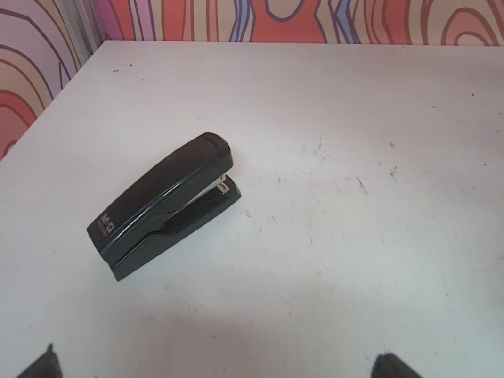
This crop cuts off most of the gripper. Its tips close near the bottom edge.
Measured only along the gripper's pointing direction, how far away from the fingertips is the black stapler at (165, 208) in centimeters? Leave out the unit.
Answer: 10.3
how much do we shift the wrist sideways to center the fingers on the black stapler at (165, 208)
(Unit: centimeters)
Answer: 2.9 left
